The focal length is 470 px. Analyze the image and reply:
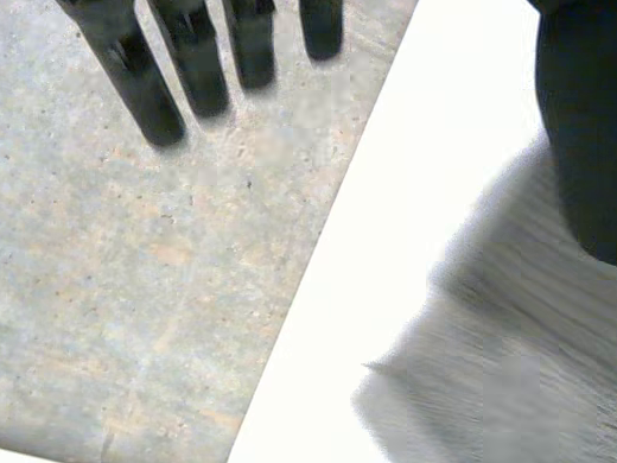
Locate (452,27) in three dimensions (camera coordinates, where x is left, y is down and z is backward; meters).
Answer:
(-0.121, -0.171, -0.383)

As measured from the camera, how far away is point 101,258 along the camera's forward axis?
51.3 cm

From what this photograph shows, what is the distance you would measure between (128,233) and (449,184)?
36.7cm

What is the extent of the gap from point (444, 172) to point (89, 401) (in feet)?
1.522

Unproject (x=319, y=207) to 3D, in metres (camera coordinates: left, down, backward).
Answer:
(-0.014, -0.029, -0.552)

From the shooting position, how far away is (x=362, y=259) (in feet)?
1.235

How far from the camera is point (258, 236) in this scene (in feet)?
1.780

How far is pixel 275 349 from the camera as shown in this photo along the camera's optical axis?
548 millimetres

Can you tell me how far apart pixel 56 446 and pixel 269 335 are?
261 mm

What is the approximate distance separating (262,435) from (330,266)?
0.179 metres

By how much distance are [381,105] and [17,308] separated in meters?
0.449

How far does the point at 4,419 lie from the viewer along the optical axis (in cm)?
51.4

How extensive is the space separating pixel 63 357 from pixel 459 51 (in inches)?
19.68

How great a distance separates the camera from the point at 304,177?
54.4cm

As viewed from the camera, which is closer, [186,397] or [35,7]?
[35,7]

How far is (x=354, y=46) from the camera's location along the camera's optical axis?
0.538 meters

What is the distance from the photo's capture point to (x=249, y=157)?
20.88 inches

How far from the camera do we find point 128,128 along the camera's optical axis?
50.3cm

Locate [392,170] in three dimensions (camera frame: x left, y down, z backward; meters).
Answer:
(-0.071, -0.052, -0.393)
